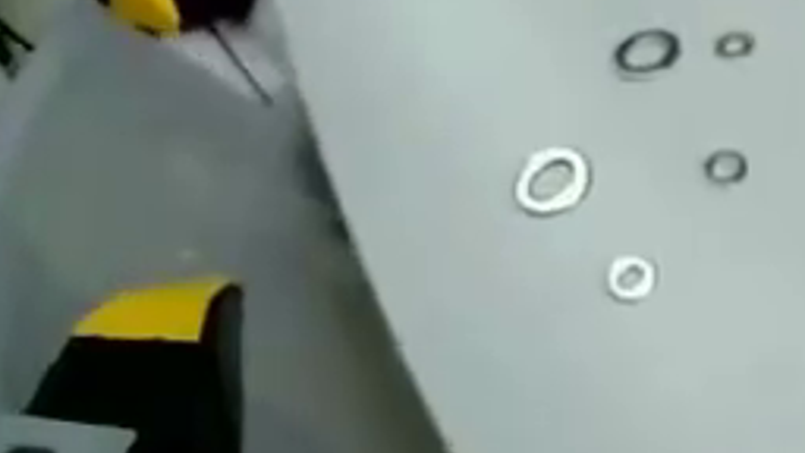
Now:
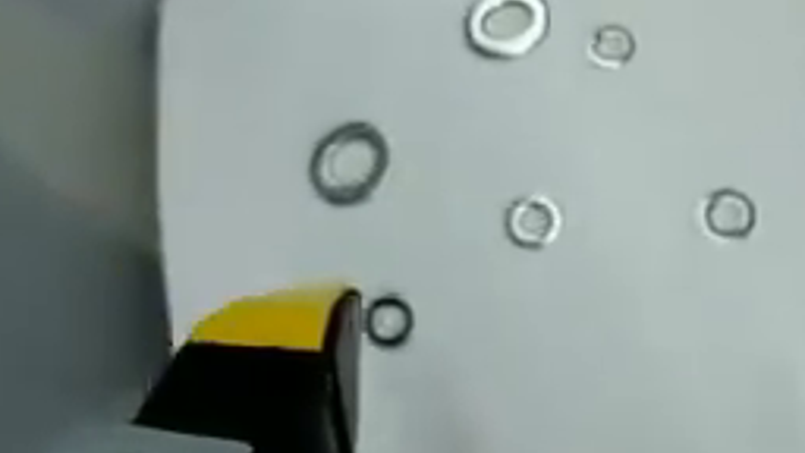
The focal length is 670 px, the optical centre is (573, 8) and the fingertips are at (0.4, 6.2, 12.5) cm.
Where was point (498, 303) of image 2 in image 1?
[714, 235]
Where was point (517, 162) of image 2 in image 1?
[689, 138]
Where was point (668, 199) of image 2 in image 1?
out of view
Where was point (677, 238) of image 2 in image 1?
out of view
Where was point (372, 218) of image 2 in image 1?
[586, 212]
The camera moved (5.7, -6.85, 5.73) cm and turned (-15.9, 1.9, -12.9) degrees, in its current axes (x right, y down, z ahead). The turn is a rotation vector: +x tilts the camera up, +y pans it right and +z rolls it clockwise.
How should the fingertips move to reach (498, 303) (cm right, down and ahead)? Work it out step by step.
In image 1: (714, 235)
Lens distortion: large, but it has little effect on this depth
Without the rotation = (714, 235) rotated by (15.9, -1.9, 12.9) degrees = (653, 63)
Parallax in y = 63 - 303 = -240 px
Pixels from centre = 63 - 8 = 55 px
Depth = (focal length · move down - pixels from centre · move ahead) / parallax = (670 · (-6.85) - 55 · 5.73) / (-240) = (-4589.5 - 315.15) / (-240) = -4904.65 / (-240) = 20.4 cm
Right of the camera ≈ -2.5 cm
Down from the camera ≈ 9.7 cm
Offset = (right, down, depth) - fingertips = (-2.5, 9.7, 20.4) - (0.4, 6.2, 12.5) = (-2.9, 3.5, 7.9) cm
Would closing now pinch that exact spot? no
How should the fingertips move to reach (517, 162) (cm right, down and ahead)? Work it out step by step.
In image 1: (689, 138)
Lens distortion: small
Without the rotation = (689, 138) rotated by (15.9, -1.9, 12.9) degrees = (654, -29)
Parallax in y = -29 - 162 = -191 px
Pixels from centre = -29 - 8 = -37 px
Depth = (focal length · move down - pixels from centre · move ahead) / parallax = (670 · (-6.85) - (-37) · 5.73) / (-191) = (-4589.5 - (-212.01)) / (-191) = -4377.49 / (-191) = 22.9 cm
Right of the camera ≈ -2.0 cm
Down from the camera ≈ 5.4 cm
Offset = (right, down, depth) - fingertips = (-2.0, 5.4, 22.9) - (0.4, 6.2, 12.5) = (-2.4, -0.8, 10.4) cm
Would closing now pinch that exact spot? no
